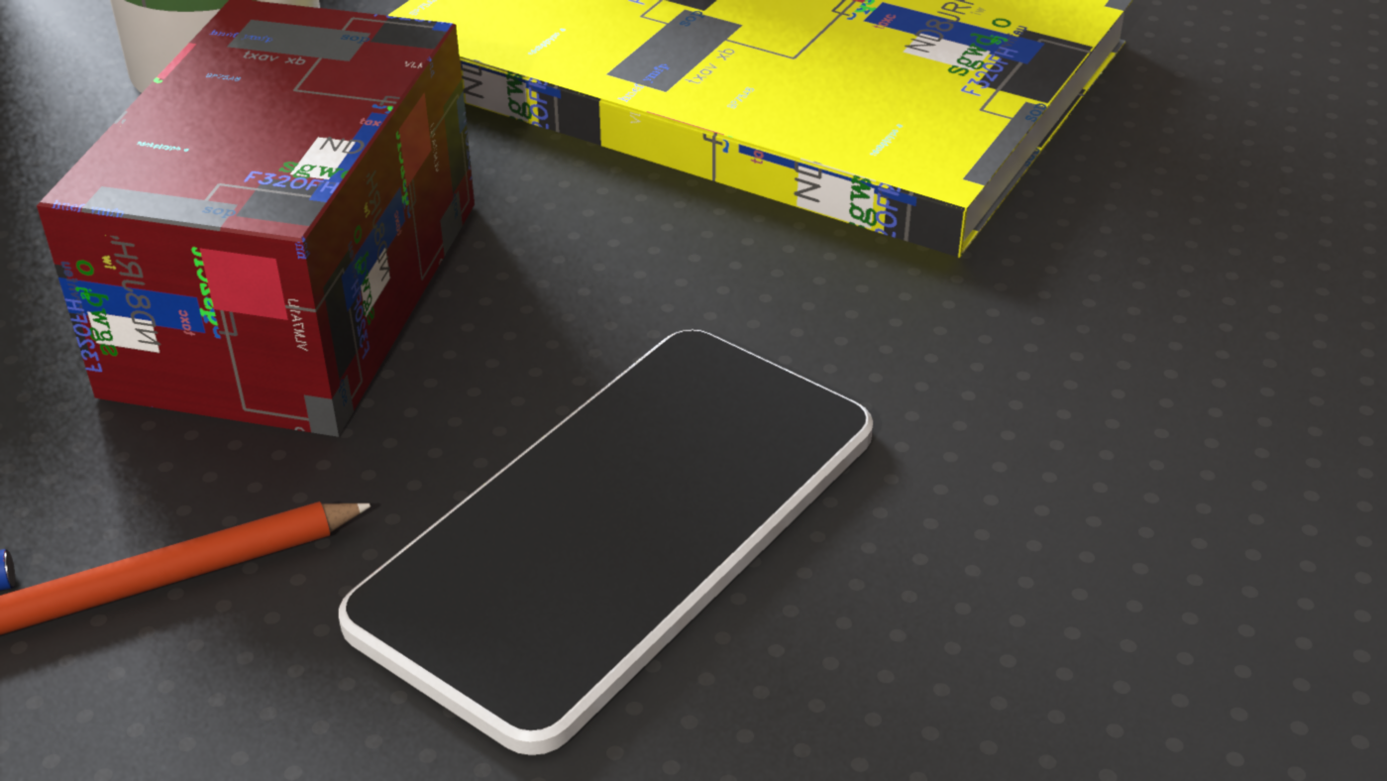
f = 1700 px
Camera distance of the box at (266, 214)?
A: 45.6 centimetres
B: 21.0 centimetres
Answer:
A
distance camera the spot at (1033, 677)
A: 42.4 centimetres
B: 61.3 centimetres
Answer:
A
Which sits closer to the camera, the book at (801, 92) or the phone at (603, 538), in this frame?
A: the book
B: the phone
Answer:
B
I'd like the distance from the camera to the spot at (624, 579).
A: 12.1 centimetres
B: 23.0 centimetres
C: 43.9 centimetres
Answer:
C
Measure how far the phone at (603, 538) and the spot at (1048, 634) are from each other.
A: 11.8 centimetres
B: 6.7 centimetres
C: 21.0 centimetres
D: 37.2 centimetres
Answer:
A
